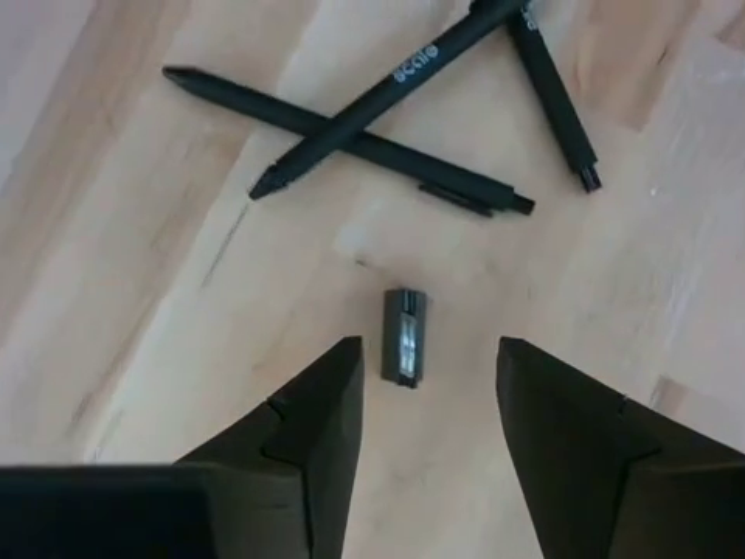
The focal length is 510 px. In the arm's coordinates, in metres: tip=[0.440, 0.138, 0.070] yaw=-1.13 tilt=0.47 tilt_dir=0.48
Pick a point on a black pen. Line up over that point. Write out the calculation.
Black pen: pixel (447, 41)
Going straight down, the gripper lands at: (426, 349)
Gap right in the image ≈ 0.008 m
Gap up in the image ≈ 0.106 m
Image right, in the arm's axes = (cos(yaw), sin(yaw)) = (cos(-1.13), sin(-1.13)) = (0.427, -0.904)
Image up, in the arm's axes = (-sin(yaw), cos(yaw)) = (0.904, 0.427)
Move = gap right × image right + gap up × image up = 0.008 × (0.427, -0.904) + 0.106 × (0.904, 0.427) = (0.099, 0.038) m
New position = tip + move = (0.440, 0.138) + (0.099, 0.038) = (0.539, 0.176) m
Distance to move = √(0.099² + 0.038²) = 0.106 m
Lined up before the move (within 0.02 m)? 0.106 ≥ 0.02, so no
